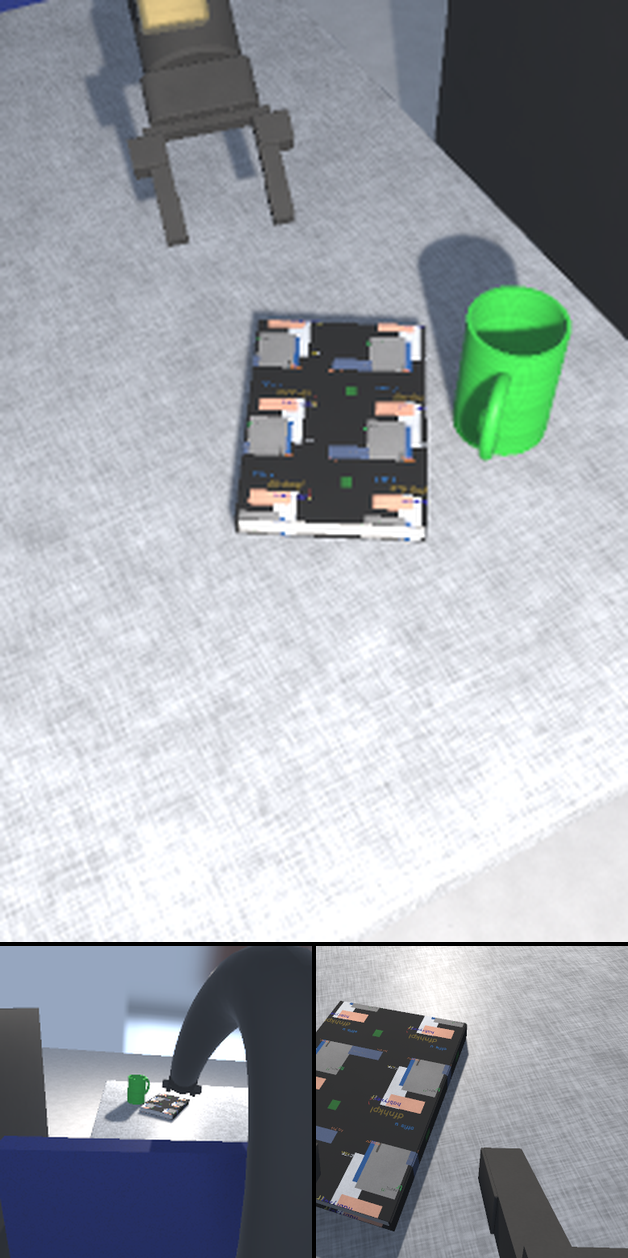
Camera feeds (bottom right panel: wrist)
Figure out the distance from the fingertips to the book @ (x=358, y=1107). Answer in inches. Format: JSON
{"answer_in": 4.9}

